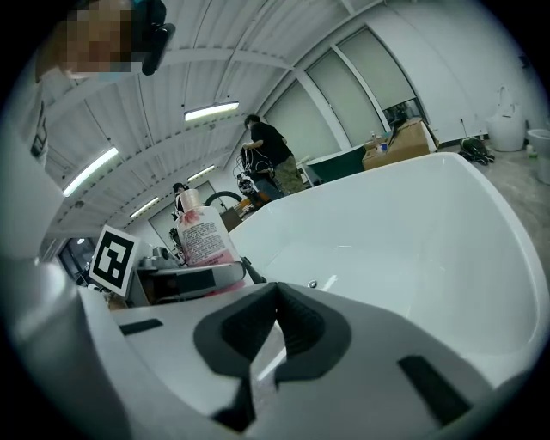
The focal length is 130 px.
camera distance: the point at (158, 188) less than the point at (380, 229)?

No.

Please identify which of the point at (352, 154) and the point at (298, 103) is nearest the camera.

The point at (352, 154).

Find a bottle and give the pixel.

(203, 232)

